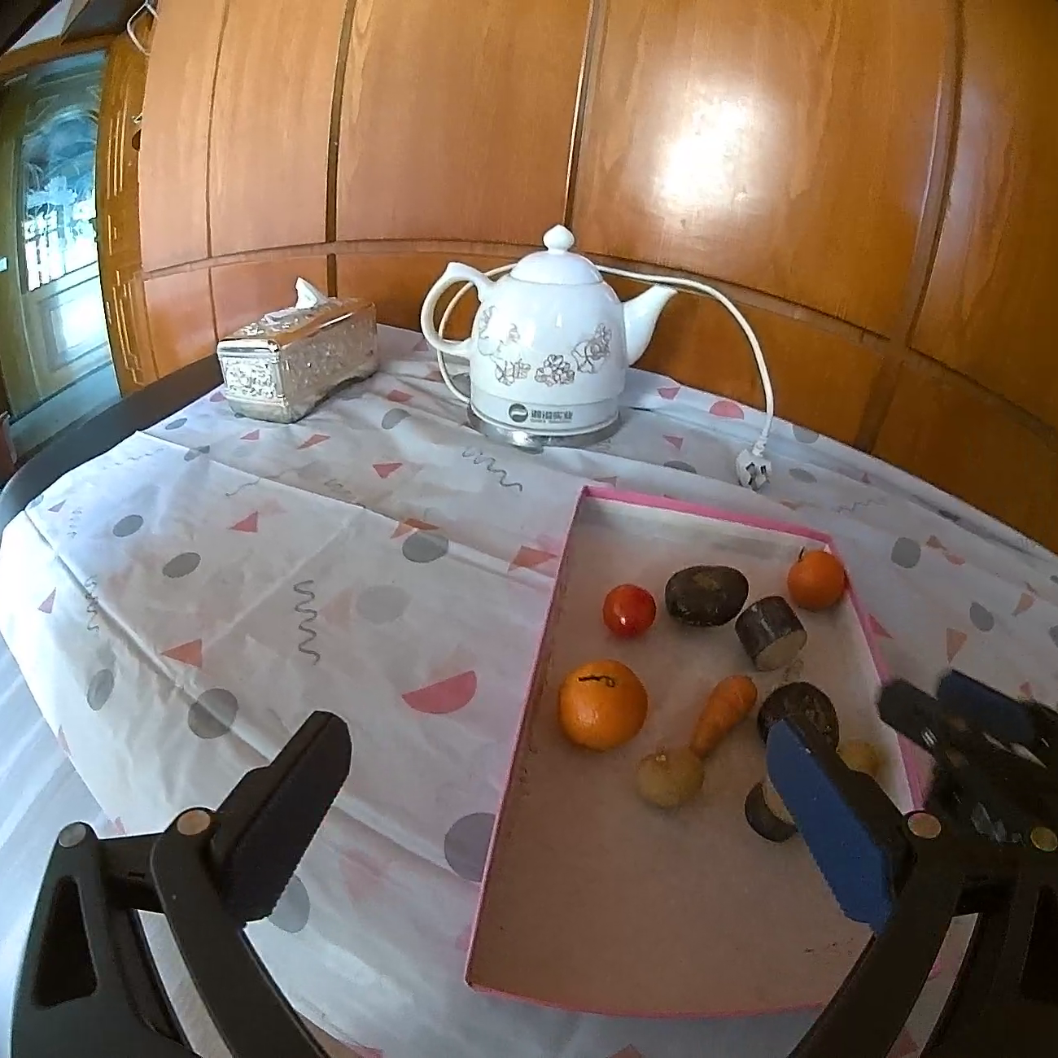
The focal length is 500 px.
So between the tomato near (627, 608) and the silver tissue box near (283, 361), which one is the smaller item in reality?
The tomato
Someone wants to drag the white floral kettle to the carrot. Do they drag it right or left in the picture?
Right
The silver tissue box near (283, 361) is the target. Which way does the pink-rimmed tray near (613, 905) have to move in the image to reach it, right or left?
Left
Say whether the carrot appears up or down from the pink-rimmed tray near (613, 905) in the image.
Up
